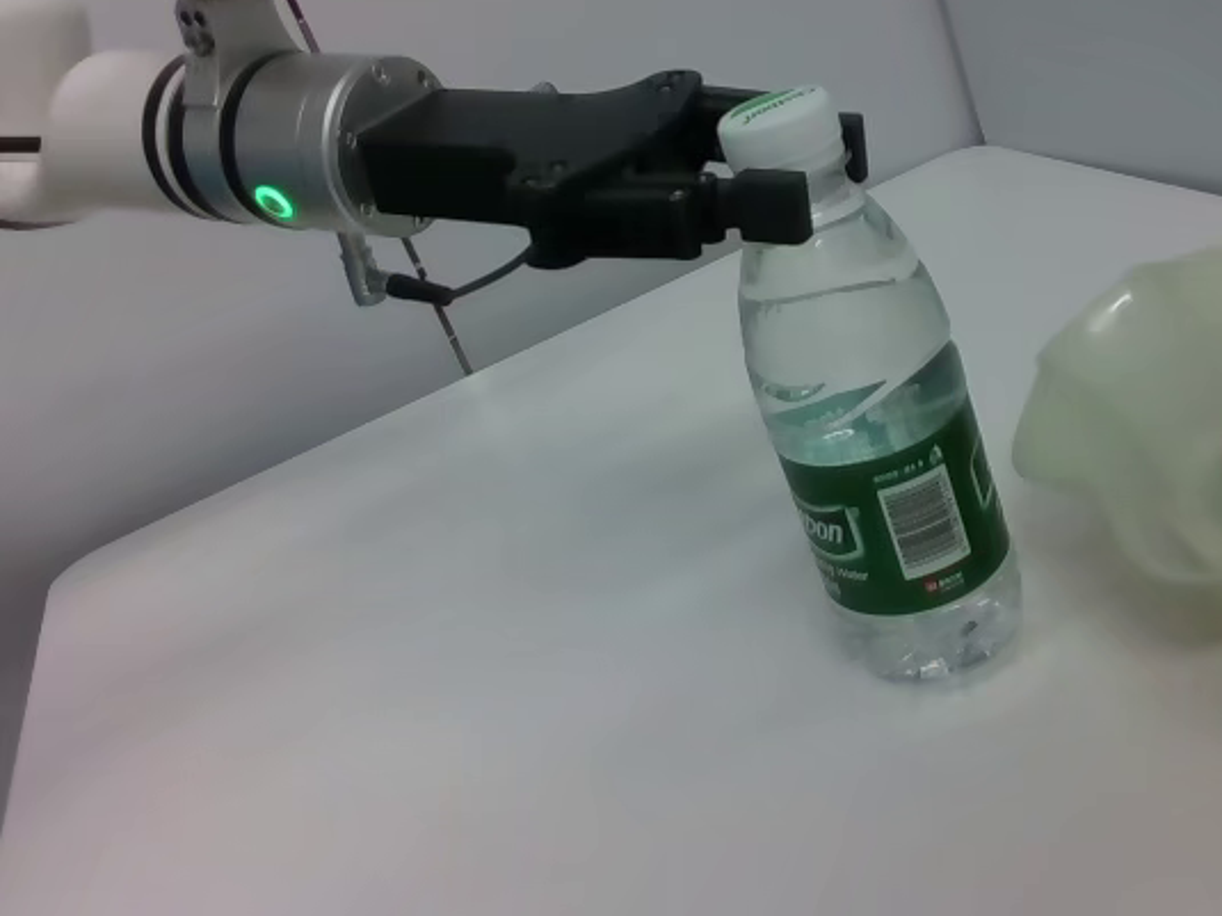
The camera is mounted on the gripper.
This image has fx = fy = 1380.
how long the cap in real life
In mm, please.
31 mm

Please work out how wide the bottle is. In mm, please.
57 mm

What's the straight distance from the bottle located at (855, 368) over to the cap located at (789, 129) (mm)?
67 mm

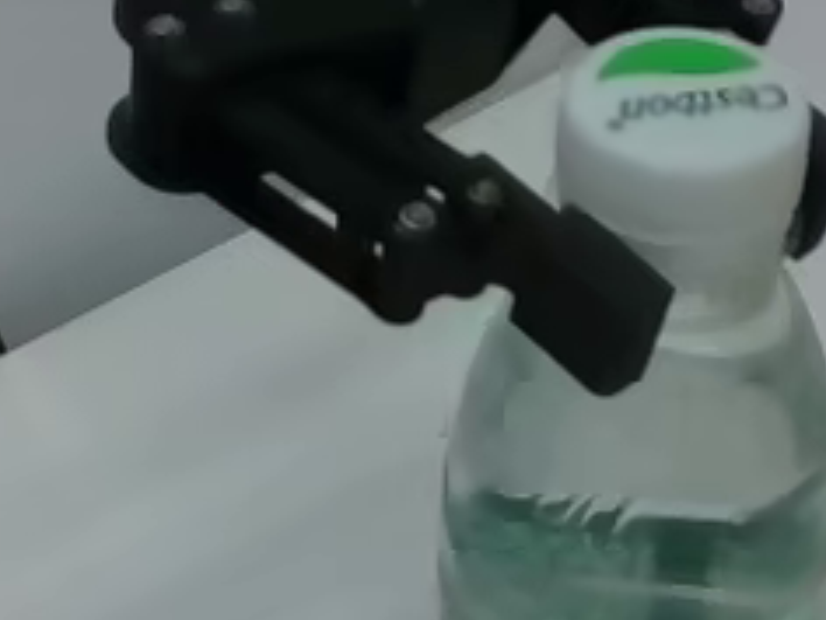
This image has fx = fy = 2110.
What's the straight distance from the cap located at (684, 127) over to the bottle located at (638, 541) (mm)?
63 mm

